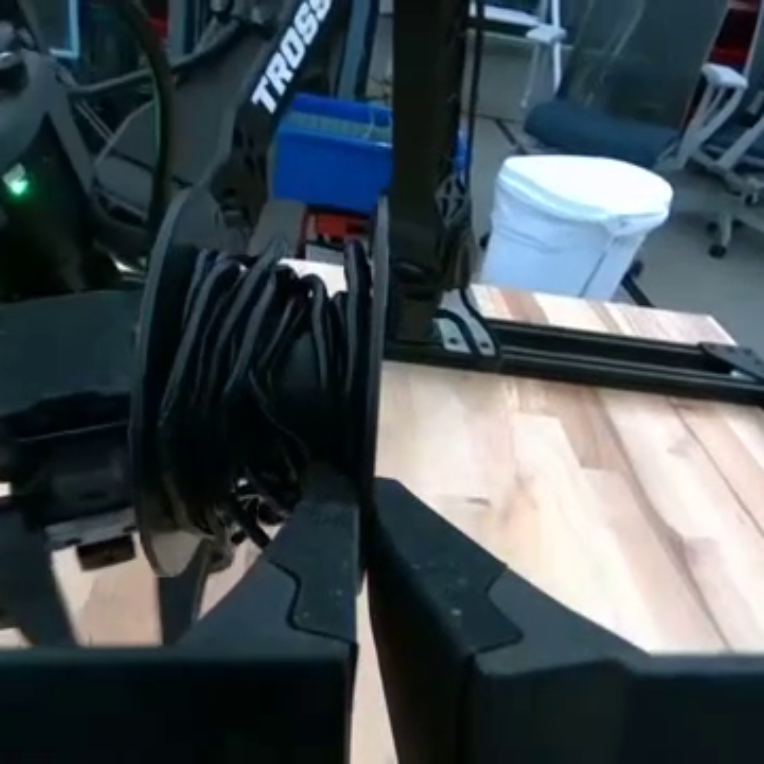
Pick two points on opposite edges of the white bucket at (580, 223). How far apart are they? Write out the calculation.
True size ≈ 37.7 cm
Edge pixels: (491, 213), (646, 235)
Size in pixels = √((646 - 491)² + (235 - 213)²) = 157 px
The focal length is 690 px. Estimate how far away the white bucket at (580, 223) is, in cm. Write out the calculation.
Depth = focal length · true size / size in pixels = 690 · 37.7 / 157 = 165.7 cm
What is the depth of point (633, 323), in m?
0.765
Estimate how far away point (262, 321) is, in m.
0.122
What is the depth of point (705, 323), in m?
0.783
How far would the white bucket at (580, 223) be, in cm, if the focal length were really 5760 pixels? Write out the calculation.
Depth = focal length · true size / size in pixels = 5760 · 37.7 / 157 = 1383.1 cm
